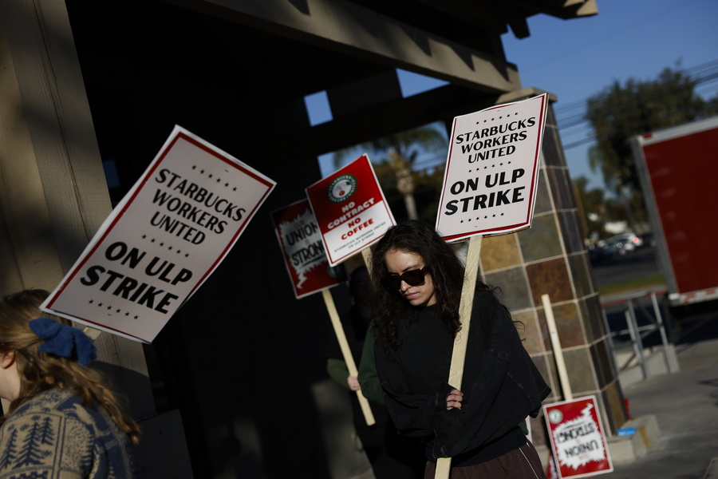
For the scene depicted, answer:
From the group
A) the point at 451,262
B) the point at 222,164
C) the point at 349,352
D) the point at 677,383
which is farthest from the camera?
the point at 677,383

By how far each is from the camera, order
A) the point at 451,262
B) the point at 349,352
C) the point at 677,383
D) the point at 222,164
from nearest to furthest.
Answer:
the point at 222,164 < the point at 451,262 < the point at 349,352 < the point at 677,383

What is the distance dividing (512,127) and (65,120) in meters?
1.89

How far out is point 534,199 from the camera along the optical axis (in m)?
3.43

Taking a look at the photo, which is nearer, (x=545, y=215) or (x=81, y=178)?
(x=81, y=178)

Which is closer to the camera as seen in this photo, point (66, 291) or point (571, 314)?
point (66, 291)

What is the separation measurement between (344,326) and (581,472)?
2.64 m

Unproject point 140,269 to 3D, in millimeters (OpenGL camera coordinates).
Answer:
(-725, -99, -2676)

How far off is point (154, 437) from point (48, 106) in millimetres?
1264

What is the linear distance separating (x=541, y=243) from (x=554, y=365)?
3.60 feet

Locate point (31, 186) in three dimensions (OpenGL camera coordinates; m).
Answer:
(-1.11, 0.18, -2.74)

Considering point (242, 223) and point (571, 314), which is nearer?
point (242, 223)

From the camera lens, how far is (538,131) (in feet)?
11.6

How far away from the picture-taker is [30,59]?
2.80 meters

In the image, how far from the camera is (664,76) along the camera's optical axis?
55.0 metres

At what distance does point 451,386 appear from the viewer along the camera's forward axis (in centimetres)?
303

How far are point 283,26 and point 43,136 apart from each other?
5.43 feet

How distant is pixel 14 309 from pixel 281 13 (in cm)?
233

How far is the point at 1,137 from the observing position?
9.14 ft

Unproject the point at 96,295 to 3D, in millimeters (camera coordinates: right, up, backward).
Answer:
(-840, -180, -2572)

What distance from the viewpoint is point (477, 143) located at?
3648 mm

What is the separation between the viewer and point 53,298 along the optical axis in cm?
240

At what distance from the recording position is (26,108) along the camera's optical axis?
8.97 ft
